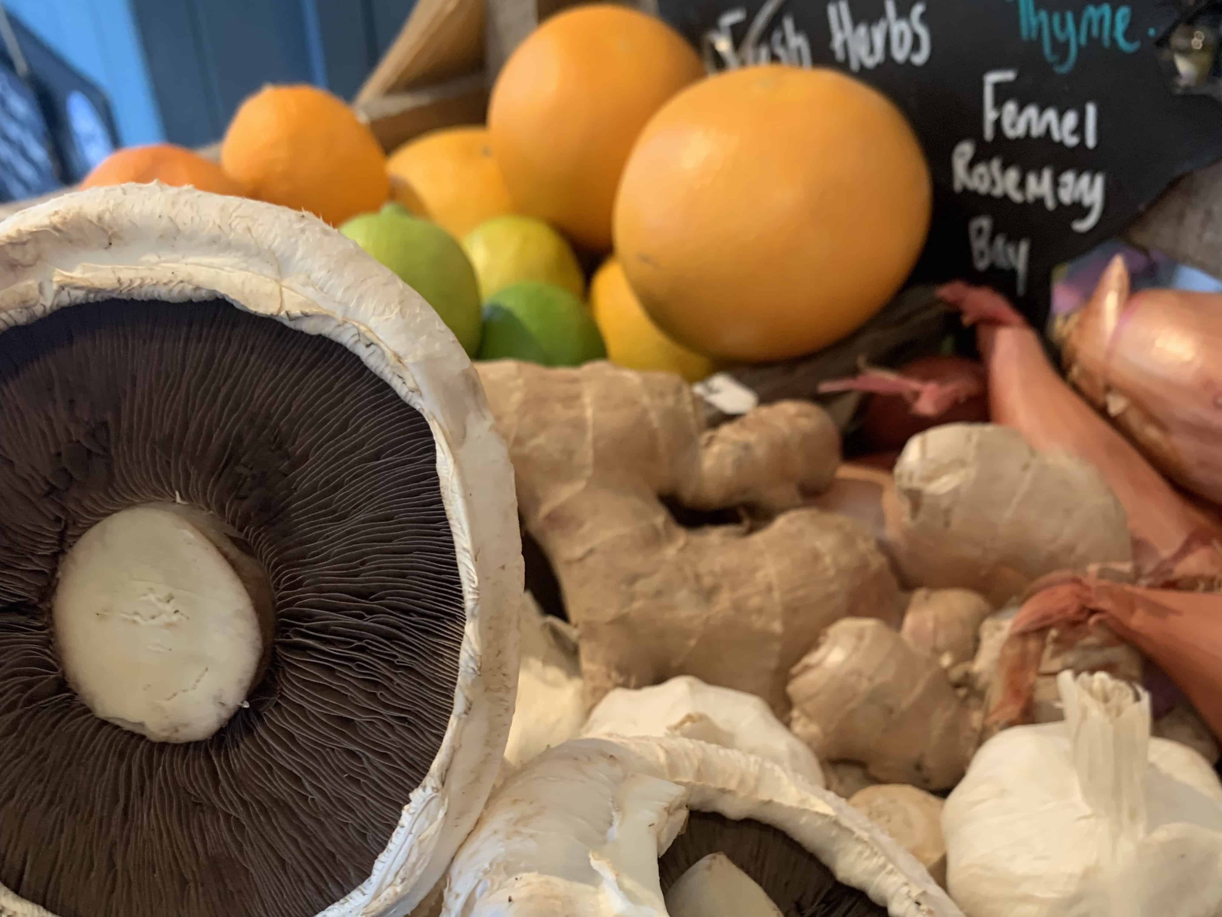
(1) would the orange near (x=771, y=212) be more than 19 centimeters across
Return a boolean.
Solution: False
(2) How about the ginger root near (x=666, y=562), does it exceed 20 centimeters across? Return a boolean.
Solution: False
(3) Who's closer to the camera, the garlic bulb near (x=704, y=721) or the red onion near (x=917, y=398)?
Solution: The garlic bulb
